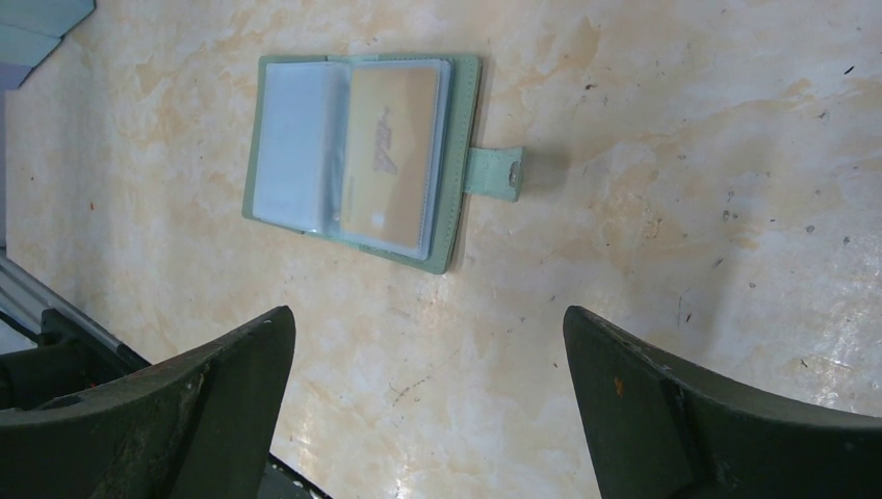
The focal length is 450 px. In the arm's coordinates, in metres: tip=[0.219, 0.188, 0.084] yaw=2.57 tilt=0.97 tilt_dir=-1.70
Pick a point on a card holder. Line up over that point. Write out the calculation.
Card holder: pixel (458, 156)
Where the gripper would land: (514, 293)
Offset right in the image ~ -0.024 m
Offset up in the image ~ 0.064 m
Image right, in the arm's axes = (cos(yaw), sin(yaw)) = (cos(2.57), sin(2.57)) = (-0.841, 0.541)
Image up, in the arm's axes = (-sin(yaw), cos(yaw)) = (-0.541, -0.841)
Move = offset right * image right + offset up * image up = -0.024 * (-0.841, 0.541) + 0.064 * (-0.541, -0.841) = (-0.014, -0.067) m
Target = tip + move = (0.219, 0.188) + (-0.014, -0.067) = (0.205, 0.121) m
Length of the move = sqrt((-0.014)**2 + (-0.067)**2) = 0.068 m
Already lined up (within 0.02 m)? 0.068 >= 0.02, so no
